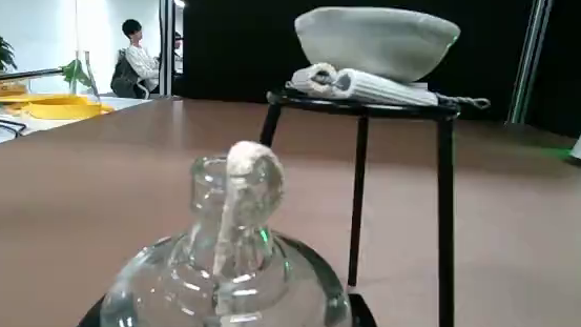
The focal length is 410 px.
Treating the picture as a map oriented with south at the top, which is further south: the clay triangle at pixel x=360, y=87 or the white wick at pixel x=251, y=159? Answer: the clay triangle
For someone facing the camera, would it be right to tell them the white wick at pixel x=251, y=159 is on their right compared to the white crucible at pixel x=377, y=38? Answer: yes
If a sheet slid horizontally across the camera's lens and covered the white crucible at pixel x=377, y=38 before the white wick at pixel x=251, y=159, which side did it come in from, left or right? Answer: right
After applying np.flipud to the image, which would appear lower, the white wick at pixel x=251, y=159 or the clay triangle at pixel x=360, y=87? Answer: the clay triangle
